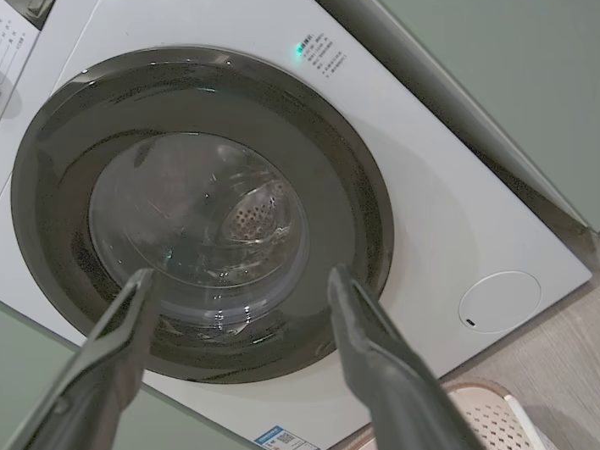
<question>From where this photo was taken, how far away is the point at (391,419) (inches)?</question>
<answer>The point at (391,419) sits about 2.7 in away.</answer>
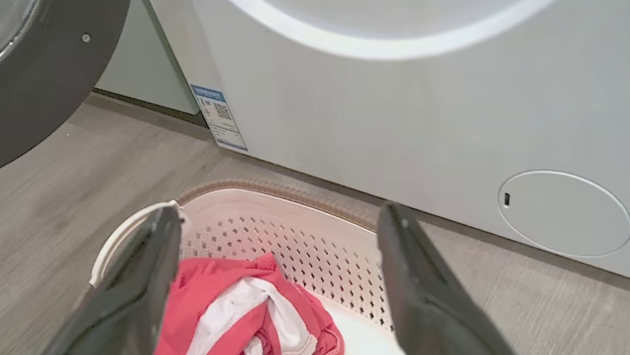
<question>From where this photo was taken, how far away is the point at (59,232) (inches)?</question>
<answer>The point at (59,232) sits about 29.2 in away.</answer>
